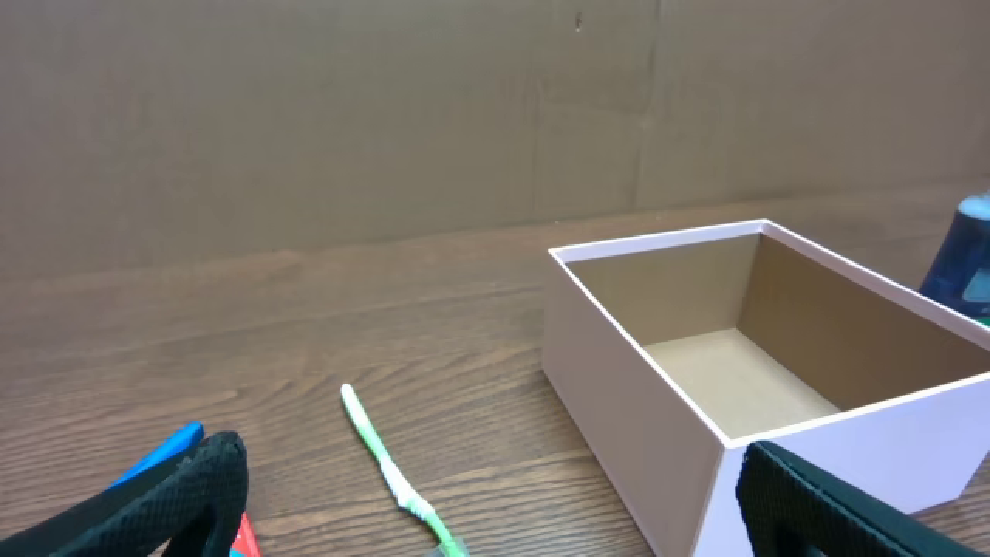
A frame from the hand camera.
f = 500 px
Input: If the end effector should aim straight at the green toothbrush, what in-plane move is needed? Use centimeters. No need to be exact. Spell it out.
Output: left: five centimetres / down: sixteen centimetres
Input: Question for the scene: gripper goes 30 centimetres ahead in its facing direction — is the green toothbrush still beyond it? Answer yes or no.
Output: no
